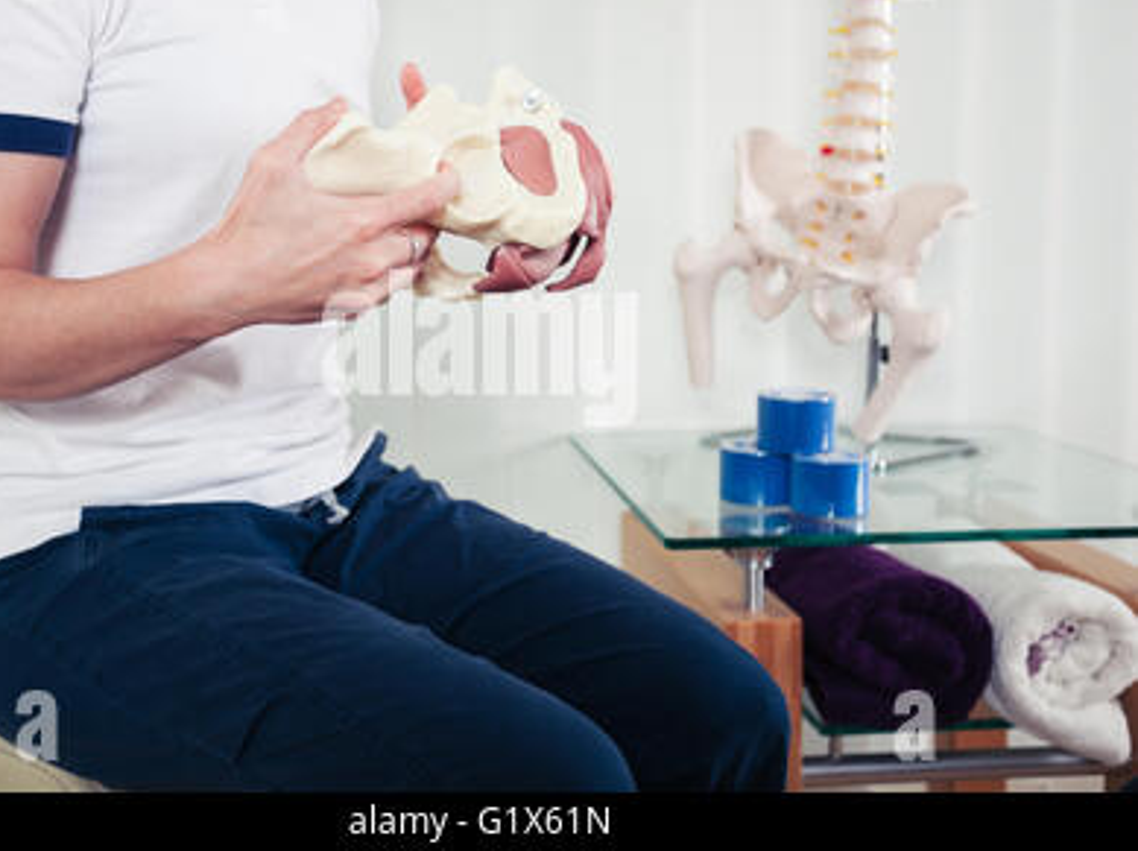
Which one is deeper in the image, the blue kinesiology tape roll @ (797, 422) or the hip bone model @ (498, 182)?
Answer:
the blue kinesiology tape roll
How far from the camera would you say the navy blue trousers @ (352, 656) is?
Answer:
1.06 m
Could you estimate how far the purple rolled towel @ (882, 636) is from the camera?
Answer:
1.53 m
Which of these is closer to the viewer: the spot at pixel (291, 77) or the spot at pixel (1075, 706)?
Answer:
the spot at pixel (291, 77)
Give the 3D distance separating the blue kinesiology tape roll @ (797, 422) and the hip bone model @ (498, 182).
Answer:
0.57 m
Where along the depth axis is the spot at pixel (607, 522), counting from the camera?
Answer:
1.97 m
